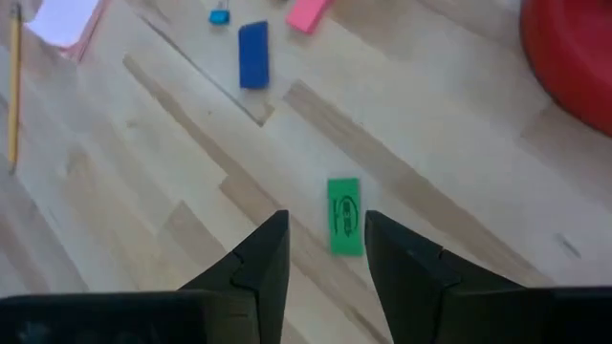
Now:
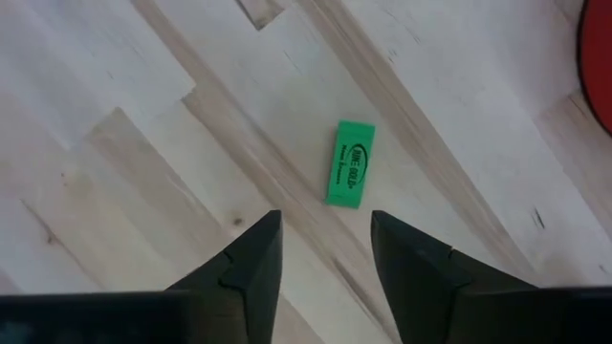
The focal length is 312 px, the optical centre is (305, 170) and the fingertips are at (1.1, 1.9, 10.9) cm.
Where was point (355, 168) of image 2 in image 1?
[348, 218]
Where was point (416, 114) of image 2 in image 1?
[393, 162]
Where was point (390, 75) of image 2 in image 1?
[364, 134]
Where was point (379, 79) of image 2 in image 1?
[355, 141]
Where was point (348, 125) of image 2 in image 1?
[335, 182]
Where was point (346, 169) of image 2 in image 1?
[341, 220]
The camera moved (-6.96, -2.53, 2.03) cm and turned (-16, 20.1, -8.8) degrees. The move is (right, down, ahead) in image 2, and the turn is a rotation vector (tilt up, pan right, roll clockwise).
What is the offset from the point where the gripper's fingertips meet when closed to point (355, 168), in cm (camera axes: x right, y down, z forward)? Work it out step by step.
Match in image 1: (348, 218)
Lens distortion: small
Without the rotation = (348, 218) rotated by (16, -20.1, 8.8) degrees = (236, 127)
Parallax in x = 236 - 355 = -119 px
Pixels from centre = 236 - 305 = -69 px
Depth = (focal length * move right - pixels from centre * move ahead) / parallax = (312 * (-6.96) - (-69) * 2.03) / (-119) = (-2171.52 - (-140.07)) / (-119) = -2031.45 / (-119) = 17.1 cm
Right of the camera = (x - centre x) * depth / focal length = (355 - 305) * 17.1 / 312 = 2.7 cm
Down from the camera = (y - centre y) * depth / focal length = (168 - 170) * 17.1 / 312 = -0.1 cm
Offset = (right, down, depth) - fingertips = (2.7, -0.1, 17.1) - (1.1, 1.9, 10.9) = (1.6, -2.0, 6.2) cm
Between the fingers? no
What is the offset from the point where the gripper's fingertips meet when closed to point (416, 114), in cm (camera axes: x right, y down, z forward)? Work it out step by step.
Match in image 1: (393, 162)
Lens distortion: small
Without the rotation = (393, 162) rotated by (16, -20.1, 8.8) degrees = (289, 79)
Parallax in x = 289 - 416 = -127 px
Pixels from centre = 289 - 305 = -16 px
Depth = (focal length * move right - pixels from centre * move ahead) / parallax = (312 * (-6.96) - (-16) * 2.03) / (-127) = (-2171.52 - (-32.48)) / (-127) = -2139.04 / (-127) = 16.8 cm
Right of the camera = (x - centre x) * depth / focal length = (416 - 305) * 16.8 / 312 = 6.0 cm
Down from the camera = (y - centre y) * depth / focal length = (114 - 170) * 16.8 / 312 = -3.0 cm
Offset = (right, down, depth) - fingertips = (6.0, -3.0, 16.8) - (1.1, 1.9, 10.9) = (4.9, -4.9, 5.9) cm
Between the fingers? no
